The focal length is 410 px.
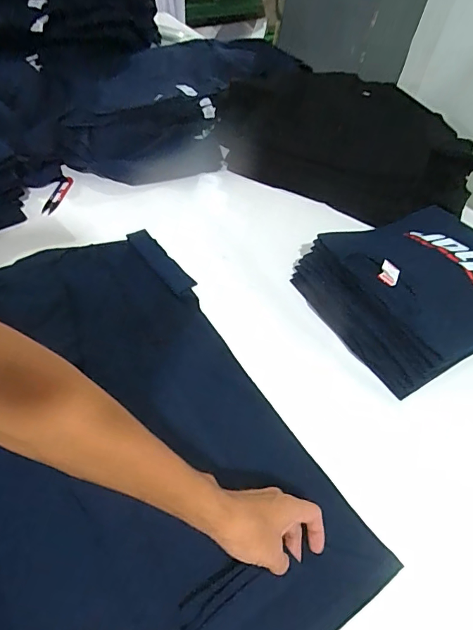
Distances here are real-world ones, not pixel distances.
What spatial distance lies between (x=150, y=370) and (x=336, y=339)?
31.6 centimetres

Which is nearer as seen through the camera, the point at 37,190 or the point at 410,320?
the point at 410,320

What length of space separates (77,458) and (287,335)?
0.486 metres

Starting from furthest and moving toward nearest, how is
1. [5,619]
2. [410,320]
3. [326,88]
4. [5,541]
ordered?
[326,88]
[410,320]
[5,541]
[5,619]

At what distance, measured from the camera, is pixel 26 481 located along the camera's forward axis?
19.90 inches

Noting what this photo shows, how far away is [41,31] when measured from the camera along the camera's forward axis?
1030 mm

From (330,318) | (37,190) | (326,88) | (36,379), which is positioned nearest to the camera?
(36,379)

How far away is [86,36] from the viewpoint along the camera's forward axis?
43.15 inches

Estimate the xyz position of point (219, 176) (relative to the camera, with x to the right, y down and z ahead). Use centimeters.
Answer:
(-4.1, -33.1, 98.7)

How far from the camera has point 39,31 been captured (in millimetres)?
1031

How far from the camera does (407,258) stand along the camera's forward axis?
0.698 metres

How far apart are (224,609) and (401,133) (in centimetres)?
92.0

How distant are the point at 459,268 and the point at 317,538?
487 millimetres

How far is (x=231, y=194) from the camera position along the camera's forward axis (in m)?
0.938

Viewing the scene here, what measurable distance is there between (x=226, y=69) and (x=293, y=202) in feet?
1.436

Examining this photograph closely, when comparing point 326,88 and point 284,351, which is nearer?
point 284,351

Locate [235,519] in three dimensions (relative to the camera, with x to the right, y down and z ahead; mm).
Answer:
(-1, 195, 394)

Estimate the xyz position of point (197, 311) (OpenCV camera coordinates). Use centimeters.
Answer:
(-6.4, -0.6, 68.2)

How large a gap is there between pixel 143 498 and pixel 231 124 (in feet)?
3.025

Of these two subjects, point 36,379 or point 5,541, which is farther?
point 5,541

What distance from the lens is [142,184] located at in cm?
92.6

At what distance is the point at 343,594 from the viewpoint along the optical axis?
455mm

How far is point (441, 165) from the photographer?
90.5cm
